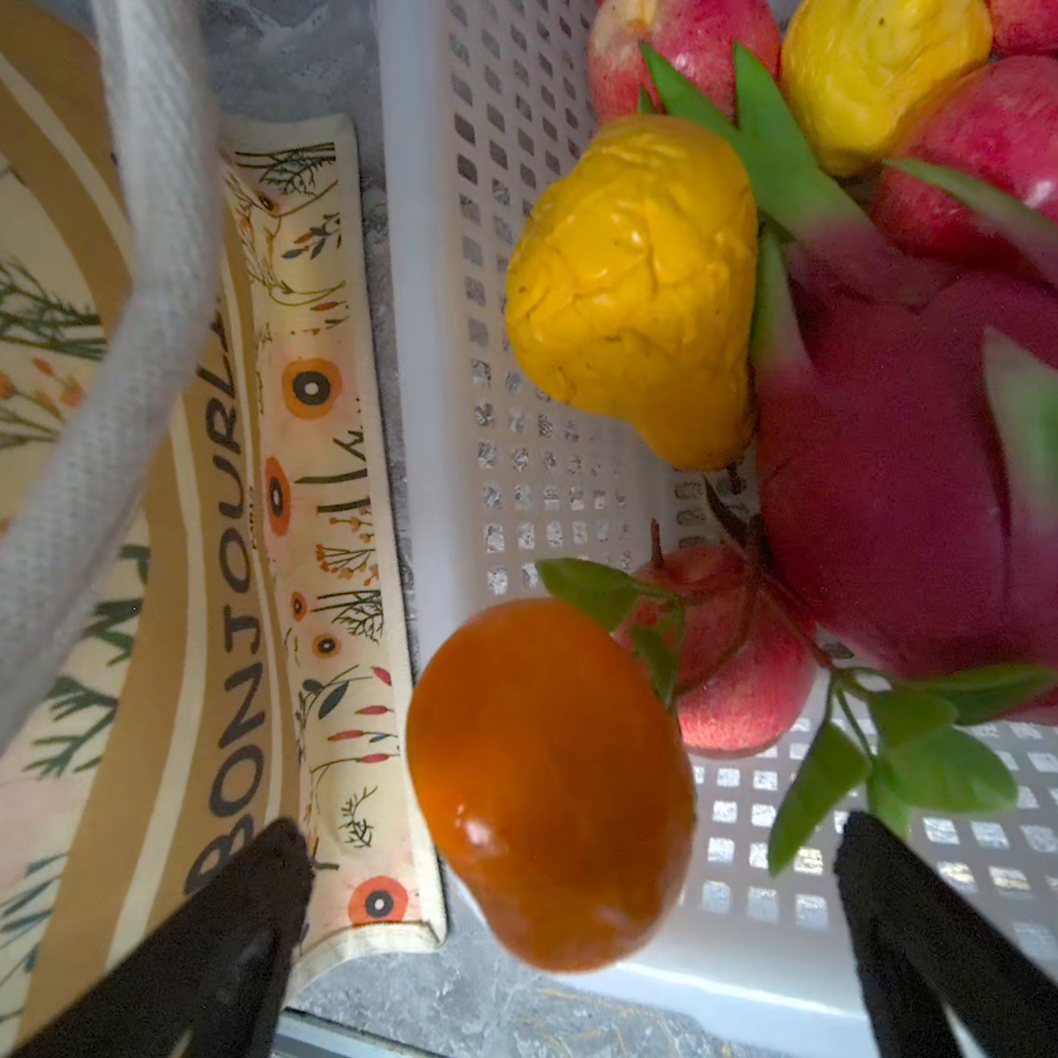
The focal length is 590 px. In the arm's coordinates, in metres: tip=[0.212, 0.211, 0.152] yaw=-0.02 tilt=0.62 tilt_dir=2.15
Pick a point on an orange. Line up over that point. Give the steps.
Orange: pixel (545, 778)
Going straight down, the gripper lands at: (568, 851)
Gap right in the picture ≈ -0.004 m
Gap up in the picture ≈ 0.011 m
Picture right, in the arm's axes = (cos(yaw), sin(yaw)) = (cos(-0.02), sin(-0.02)) = (1.000, -0.020)
Picture up, in the arm's axes = (-sin(yaw), cos(yaw)) = (0.020, 1.000)
Move = gap right × picture right + gap up × picture up = -0.004 × (1.000, -0.020) + 0.011 × (0.020, 1.000) = (-0.004, 0.011) m
Target = tip + move = (0.212, 0.211) + (-0.004, 0.011) = (0.208, 0.222) m
Distance to move = √((-0.004)² + 0.011²) = 0.012 m
Lined up before moving (within 0.02 m)? 0.012 < 0.02, so yes
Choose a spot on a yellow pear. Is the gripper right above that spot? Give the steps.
Yellow pear: pixel (629, 294)
Going straight down, the gripper lands at: (568, 851)
Gap right in the picture ≈ 0.001 m
Gap up in the picture ≈ 0.095 m
Picture right, in the arm's axes = (cos(yaw), sin(yaw)) = (cos(-0.02), sin(-0.02)) = (1.000, -0.020)
Picture up, in the arm's axes = (-sin(yaw), cos(yaw)) = (0.020, 1.000)
Move = gap right × picture right + gap up × picture up = 0.001 × (1.000, -0.020) + 0.095 × (0.020, 1.000) = (0.003, 0.095) m
Target = tip + move = (0.212, 0.211) + (0.003, 0.095) = (0.215, 0.306) m
Distance to move = √(0.003² + 0.095²) = 0.095 m
Lined up (within 0.02 m)? 0.095 ≥ 0.02, so no
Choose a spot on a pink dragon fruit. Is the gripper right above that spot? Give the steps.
Pink dragon fruit: pixel (949, 495)
Going straight down, the gripper lands at: (568, 851)
Gap right in the picture ≈ 0.062 m
Gap up in the picture ≈ 0.054 m
Picture right, in the arm's axes = (cos(yaw), sin(yaw)) = (cos(-0.02), sin(-0.02)) = (1.000, -0.020)
Picture up, in the arm's axes = (-sin(yaw), cos(yaw)) = (0.020, 1.000)
Move = gap right × picture right + gap up × picture up = 0.062 × (1.000, -0.020) + 0.054 × (0.020, 1.000) = (0.063, 0.053) m
Target = tip + move = (0.212, 0.211) + (0.063, 0.053) = (0.275, 0.264) m
Distance to move = √(0.063² + 0.053²) = 0.082 m
Lined up (within 0.02 m)? 0.082 ≥ 0.02, so no
